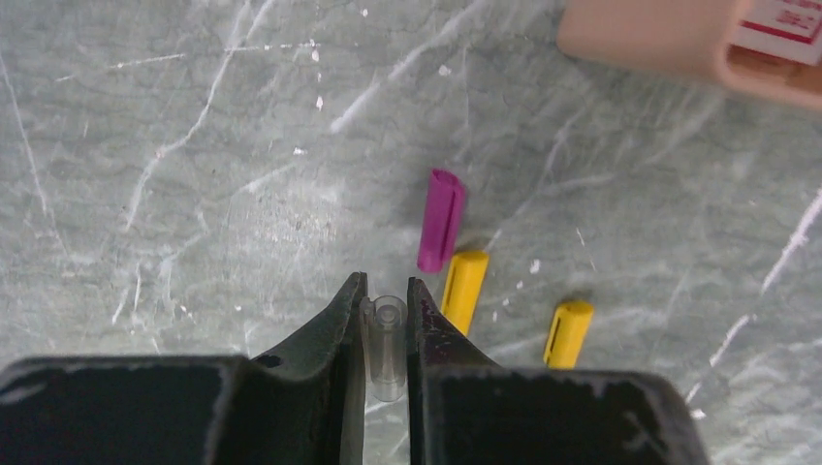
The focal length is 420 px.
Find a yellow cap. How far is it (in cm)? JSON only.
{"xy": [469, 262], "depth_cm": 16.9}
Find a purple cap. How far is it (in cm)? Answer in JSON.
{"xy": [446, 191], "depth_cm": 15.7}
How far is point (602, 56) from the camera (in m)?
0.11
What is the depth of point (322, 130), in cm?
15.8
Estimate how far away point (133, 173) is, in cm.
16.9
